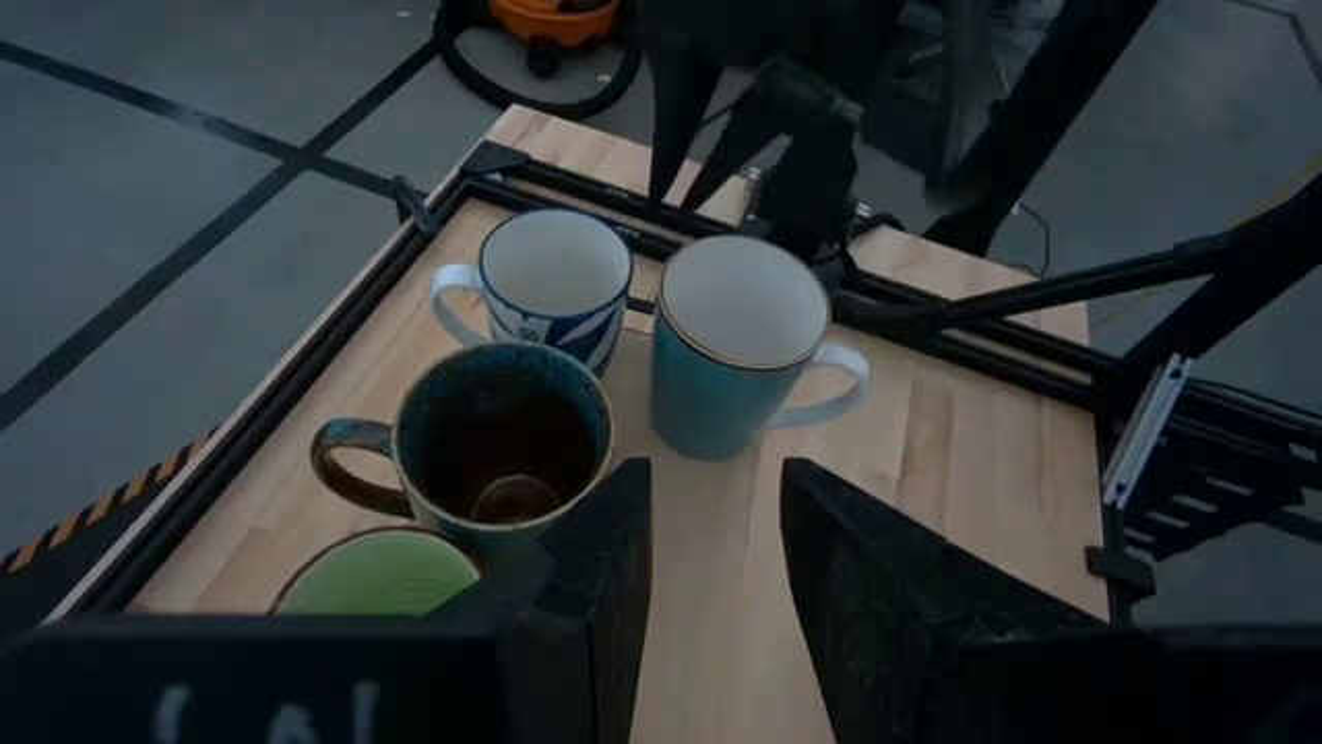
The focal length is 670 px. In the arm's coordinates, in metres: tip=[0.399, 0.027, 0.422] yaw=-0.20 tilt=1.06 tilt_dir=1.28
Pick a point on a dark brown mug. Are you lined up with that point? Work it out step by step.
Dark brown mug: pixel (496, 447)
Going straight down, the gripper lands: below the picture
Offset right in the picture ~ -0.072 m
Offset up in the picture ~ 0.154 m
Picture right, in the arm's axes = (cos(yaw), sin(yaw)) = (cos(-0.20), sin(-0.20)) = (0.980, -0.199)
Picture up, in the arm's axes = (-sin(yaw), cos(yaw)) = (0.199, 0.980)
Move = offset right * picture right + offset up * picture up = -0.072 * (0.980, -0.199) + 0.154 * (0.199, 0.980) = (-0.040, 0.165) m
Goal = tip + move = (0.399, 0.027) + (-0.040, 0.165) = (0.359, 0.192) m
Distance to move = sqrt((-0.040)**2 + 0.165**2) = 0.170 m
Lined up (within 0.02 m)? 0.170 >= 0.02, so no
